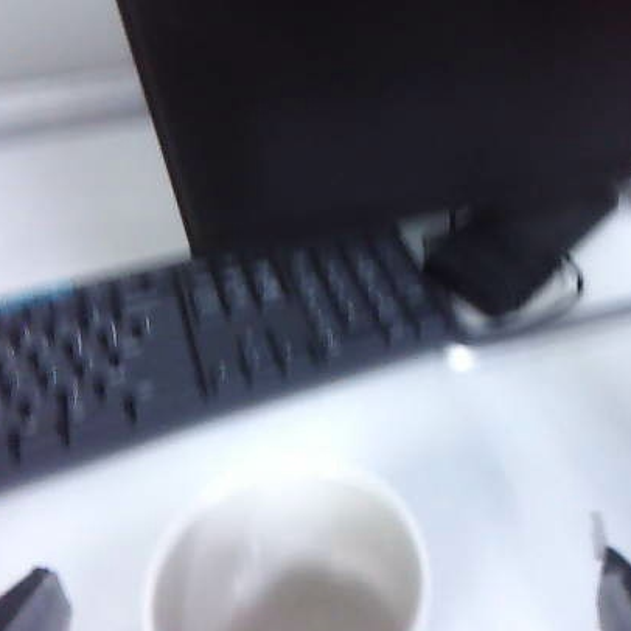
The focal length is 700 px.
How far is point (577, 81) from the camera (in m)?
0.356
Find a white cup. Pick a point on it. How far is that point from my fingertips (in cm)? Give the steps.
Where the fingertips would meet: at (324, 581), depth ≈ 9.5 cm
White cup: at (286, 585), depth ≈ 28.2 cm
Forward = object depth - fingertip depth = 28.2 - 9.5 = 18.7 cm
Right of the fingertips ≈ -3.3 cm
Down from the fingertips ≈ 7.6 cm
Distance = √(forward² + right² + down²) = √(18.7² + (-3.3)² + 7.6²) = 20.5 cm
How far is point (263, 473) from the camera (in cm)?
23.7
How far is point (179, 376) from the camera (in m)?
0.387
